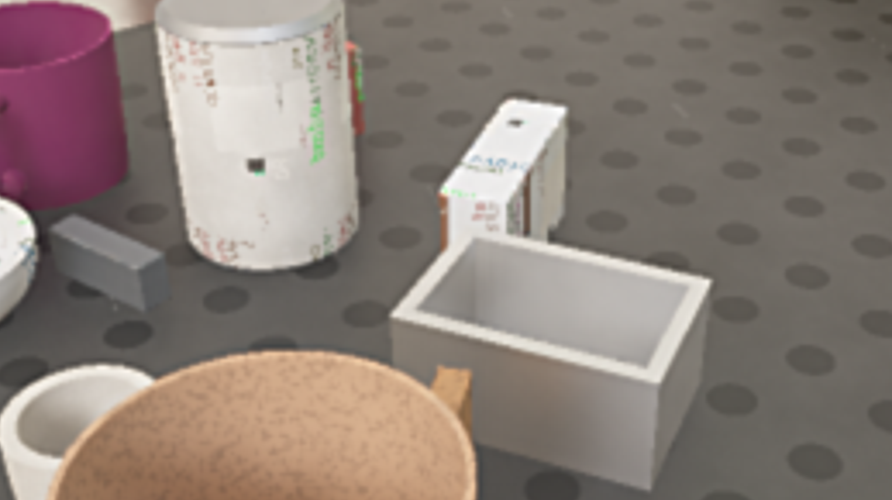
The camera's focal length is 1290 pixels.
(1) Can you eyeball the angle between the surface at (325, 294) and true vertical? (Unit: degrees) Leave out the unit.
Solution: 90
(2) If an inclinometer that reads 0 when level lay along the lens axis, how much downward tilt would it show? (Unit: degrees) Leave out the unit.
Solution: 33
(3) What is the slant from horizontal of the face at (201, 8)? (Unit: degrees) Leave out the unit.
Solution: 1
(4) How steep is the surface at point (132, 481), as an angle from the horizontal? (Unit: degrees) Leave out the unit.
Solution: 87
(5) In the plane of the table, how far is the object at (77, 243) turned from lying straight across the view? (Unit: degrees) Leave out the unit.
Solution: 36
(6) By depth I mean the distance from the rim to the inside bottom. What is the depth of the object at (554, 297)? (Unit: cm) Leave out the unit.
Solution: 4.1
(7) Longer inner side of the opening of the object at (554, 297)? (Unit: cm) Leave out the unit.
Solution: 8.4
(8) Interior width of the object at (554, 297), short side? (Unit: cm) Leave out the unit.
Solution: 5.2
